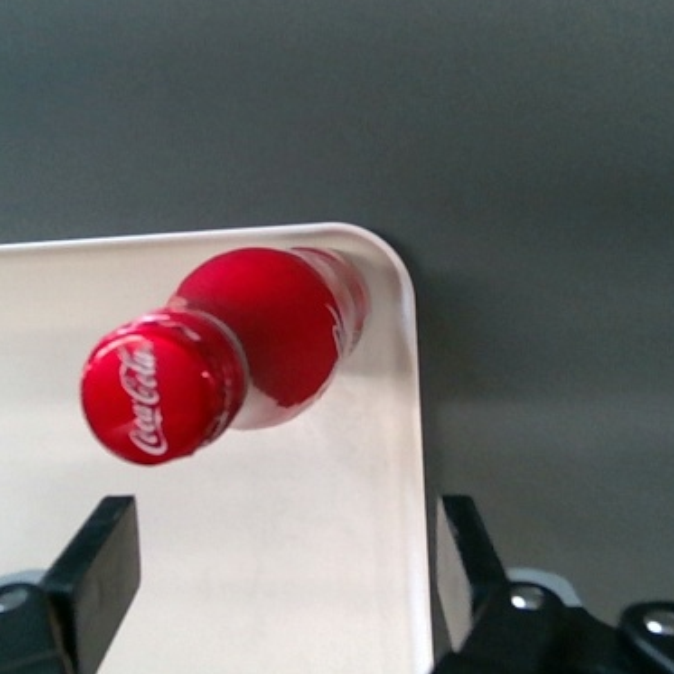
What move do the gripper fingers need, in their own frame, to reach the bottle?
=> Expressed in the hand's own frame, the displacement to the bottle is 1.1 centimetres to the left, 3.8 centimetres up and 0.2 centimetres back.
